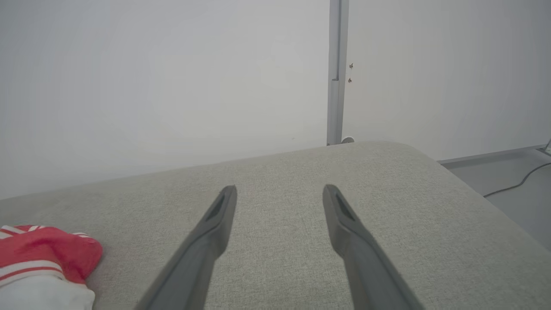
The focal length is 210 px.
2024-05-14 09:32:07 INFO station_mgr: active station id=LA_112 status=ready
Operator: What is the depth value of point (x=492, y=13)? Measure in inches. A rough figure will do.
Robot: 24
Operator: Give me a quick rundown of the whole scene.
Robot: Two dark gripper fingers reach in over a grey, textured surface with a rounded far corner, and a red and white piece of cloth sits at the left edge. Behind it are plain white panels with a metal upright between them, and a dark cable runs along the floor on the right.
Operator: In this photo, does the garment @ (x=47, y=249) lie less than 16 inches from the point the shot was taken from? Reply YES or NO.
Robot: YES.
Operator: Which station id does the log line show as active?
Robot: The active station id is LA_112.
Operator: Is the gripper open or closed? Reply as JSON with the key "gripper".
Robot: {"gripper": "open"}
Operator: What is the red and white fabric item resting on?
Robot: It's resting on the grey fabric-covered surface.
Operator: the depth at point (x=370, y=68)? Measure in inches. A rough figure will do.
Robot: 25
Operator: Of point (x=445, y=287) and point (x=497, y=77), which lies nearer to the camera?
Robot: point (x=445, y=287)
